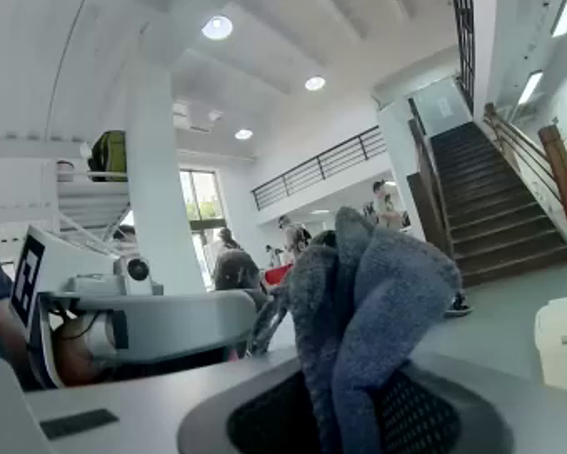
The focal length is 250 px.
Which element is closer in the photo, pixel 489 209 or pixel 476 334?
pixel 476 334

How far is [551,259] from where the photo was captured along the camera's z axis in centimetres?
147.9

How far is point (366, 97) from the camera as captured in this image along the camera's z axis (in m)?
6.453

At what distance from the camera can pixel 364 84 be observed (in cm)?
637.4

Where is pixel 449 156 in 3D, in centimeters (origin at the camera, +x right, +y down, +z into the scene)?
(324.3, -146.0, 417.1)

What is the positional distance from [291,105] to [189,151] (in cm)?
346.4

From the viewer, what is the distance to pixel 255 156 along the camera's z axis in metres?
9.319

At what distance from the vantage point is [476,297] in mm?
1728

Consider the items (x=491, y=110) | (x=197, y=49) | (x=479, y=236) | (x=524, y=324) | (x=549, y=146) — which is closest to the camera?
(x=524, y=324)

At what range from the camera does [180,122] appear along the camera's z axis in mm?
6292

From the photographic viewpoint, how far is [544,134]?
1354mm

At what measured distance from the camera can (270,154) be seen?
351.41 inches

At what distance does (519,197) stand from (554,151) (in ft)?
3.713

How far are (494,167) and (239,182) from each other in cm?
808.7

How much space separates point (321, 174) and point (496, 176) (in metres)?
5.441

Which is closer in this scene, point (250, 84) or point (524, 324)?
point (524, 324)

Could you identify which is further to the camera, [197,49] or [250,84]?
[250,84]

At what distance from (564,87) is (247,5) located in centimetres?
593.1

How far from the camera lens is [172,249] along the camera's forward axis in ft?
4.944

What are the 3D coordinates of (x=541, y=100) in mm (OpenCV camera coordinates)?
(4779, -2542, 2876)

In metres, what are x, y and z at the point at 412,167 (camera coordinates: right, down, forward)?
(1.556, -0.745, 2.754)

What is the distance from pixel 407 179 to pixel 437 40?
5.775m

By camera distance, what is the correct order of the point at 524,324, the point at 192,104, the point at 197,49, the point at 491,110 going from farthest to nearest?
1. the point at 192,104
2. the point at 197,49
3. the point at 491,110
4. the point at 524,324
